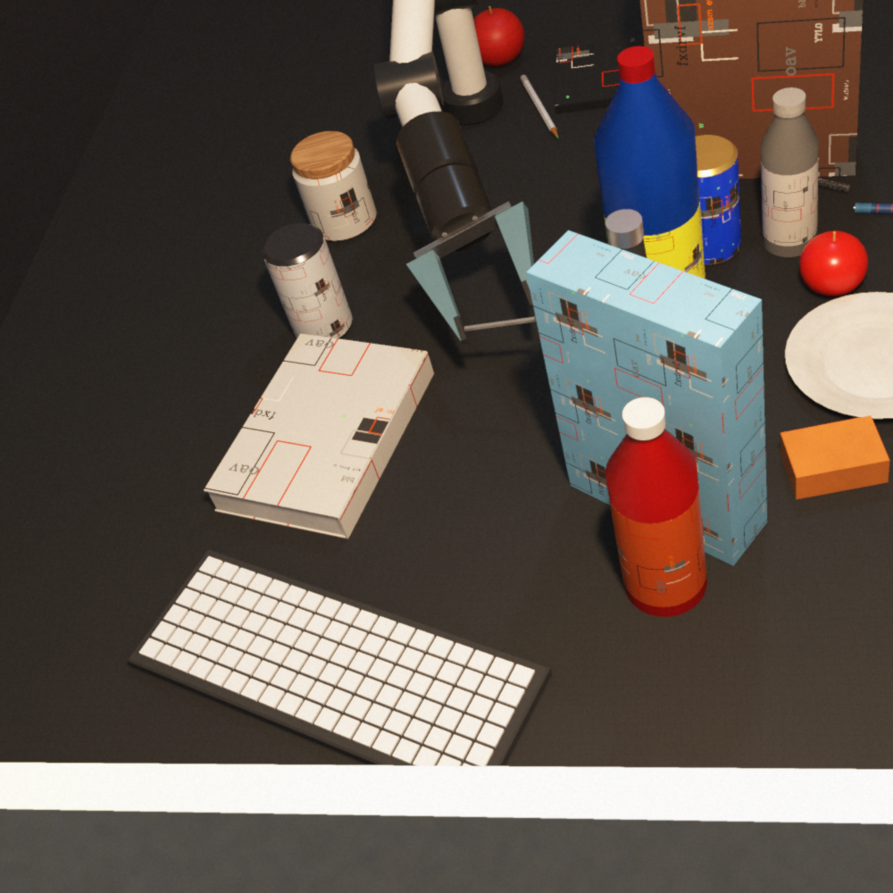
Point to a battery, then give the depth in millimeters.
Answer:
(873,208), 1315 millimeters

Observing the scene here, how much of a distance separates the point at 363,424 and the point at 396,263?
27.5cm

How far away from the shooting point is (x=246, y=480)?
120.8 centimetres

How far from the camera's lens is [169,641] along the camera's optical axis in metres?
1.12

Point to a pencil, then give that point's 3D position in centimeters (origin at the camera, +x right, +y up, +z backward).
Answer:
(538,104), at (11.4, 42.2, -156.1)

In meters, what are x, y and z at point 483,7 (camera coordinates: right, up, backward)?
(0.052, 0.611, -1.756)

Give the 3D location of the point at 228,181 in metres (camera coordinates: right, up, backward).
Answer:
(-0.277, 0.336, -1.604)

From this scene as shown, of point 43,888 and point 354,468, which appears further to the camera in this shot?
point 354,468

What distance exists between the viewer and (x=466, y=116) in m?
1.56

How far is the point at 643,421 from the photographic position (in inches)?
35.90

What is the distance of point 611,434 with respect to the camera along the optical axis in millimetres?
1055

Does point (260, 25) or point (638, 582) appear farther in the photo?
point (260, 25)

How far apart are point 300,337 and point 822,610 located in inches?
23.75

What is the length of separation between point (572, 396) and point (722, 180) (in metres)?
0.33

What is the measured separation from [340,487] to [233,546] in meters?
0.12

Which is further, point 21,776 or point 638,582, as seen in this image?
point 638,582

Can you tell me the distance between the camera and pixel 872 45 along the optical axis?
59.60 inches

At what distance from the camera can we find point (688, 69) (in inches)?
51.61

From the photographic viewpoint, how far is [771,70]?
1291 millimetres
